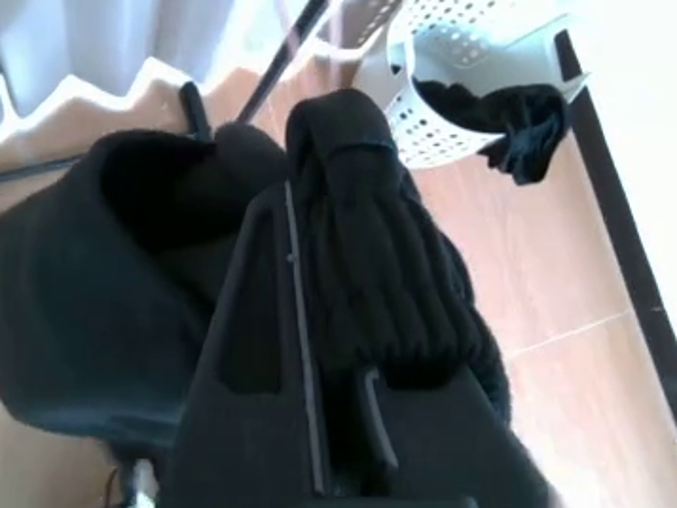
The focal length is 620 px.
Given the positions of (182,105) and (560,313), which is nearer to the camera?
(182,105)

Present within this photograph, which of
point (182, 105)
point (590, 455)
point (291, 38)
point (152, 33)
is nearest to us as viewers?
point (291, 38)

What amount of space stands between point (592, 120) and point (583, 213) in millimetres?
246

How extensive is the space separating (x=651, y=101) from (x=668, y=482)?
932 millimetres

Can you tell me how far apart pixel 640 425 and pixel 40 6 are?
1.629 meters

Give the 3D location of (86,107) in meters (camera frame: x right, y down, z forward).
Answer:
(-0.543, -0.318, 1.273)

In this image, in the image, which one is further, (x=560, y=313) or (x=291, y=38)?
(x=560, y=313)

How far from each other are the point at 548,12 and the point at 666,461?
1.130 m

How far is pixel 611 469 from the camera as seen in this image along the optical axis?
1591 mm

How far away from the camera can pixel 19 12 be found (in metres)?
0.846

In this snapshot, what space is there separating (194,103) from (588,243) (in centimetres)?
108.4

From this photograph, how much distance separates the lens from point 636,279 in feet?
5.614

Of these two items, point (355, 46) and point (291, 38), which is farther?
point (355, 46)

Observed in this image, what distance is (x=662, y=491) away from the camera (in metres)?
1.632

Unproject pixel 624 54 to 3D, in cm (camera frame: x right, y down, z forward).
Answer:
(69.0, -49.0, 157.8)

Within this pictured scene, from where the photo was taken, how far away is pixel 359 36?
4.731ft

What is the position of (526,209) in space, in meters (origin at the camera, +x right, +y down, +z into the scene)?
(0.476, -0.118, 1.663)

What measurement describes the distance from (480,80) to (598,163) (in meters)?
0.418

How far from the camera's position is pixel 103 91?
48.98 inches

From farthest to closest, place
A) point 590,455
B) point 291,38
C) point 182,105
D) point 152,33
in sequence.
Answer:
point 590,455 → point 182,105 → point 152,33 → point 291,38

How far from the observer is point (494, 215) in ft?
5.314

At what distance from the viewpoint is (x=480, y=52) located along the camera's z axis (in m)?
1.535

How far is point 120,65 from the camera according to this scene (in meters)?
1.121
